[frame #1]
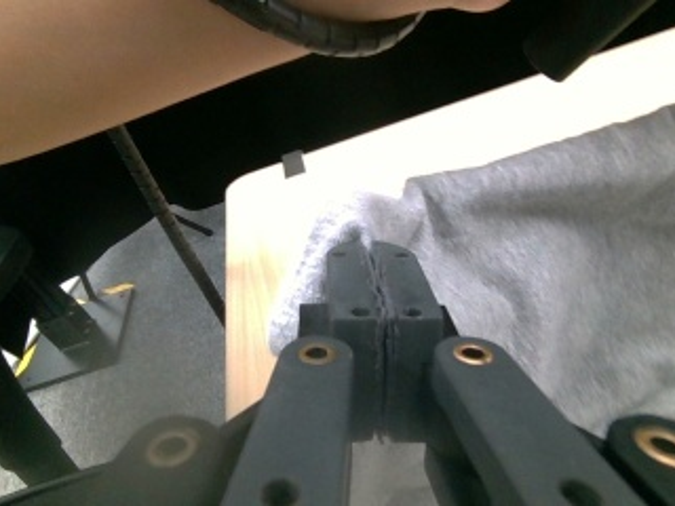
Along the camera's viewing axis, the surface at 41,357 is 136 centimetres out.
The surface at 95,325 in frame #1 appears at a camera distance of 140 centimetres.
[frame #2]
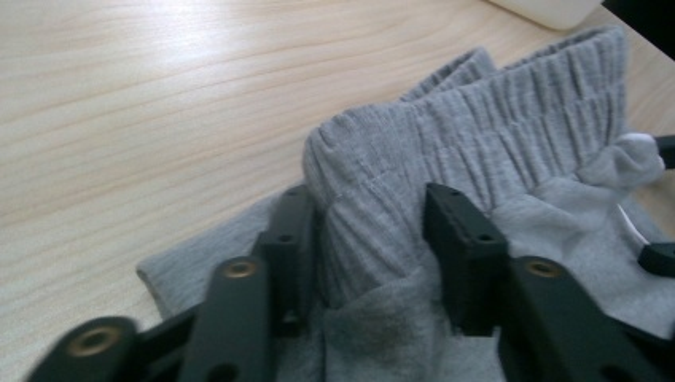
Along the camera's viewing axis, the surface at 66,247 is 12 centimetres out.
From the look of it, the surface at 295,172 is 16 centimetres from the camera.
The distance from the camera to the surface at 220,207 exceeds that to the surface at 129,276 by 2 centimetres.
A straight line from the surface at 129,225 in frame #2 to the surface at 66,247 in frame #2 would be 2 centimetres long.
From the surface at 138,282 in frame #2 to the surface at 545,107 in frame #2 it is 16 centimetres.
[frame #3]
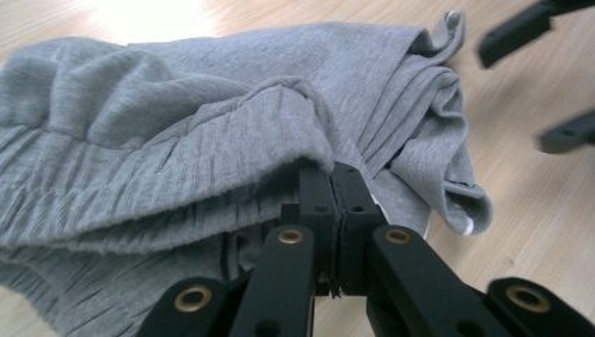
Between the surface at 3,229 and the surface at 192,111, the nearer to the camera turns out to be the surface at 3,229.
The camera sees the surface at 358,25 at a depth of 20 centimetres.
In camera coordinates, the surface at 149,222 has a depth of 12 centimetres.
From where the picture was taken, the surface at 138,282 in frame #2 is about 11 centimetres away.
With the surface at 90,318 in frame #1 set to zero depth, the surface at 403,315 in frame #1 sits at -131 centimetres.
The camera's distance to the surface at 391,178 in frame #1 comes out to 40 centimetres.
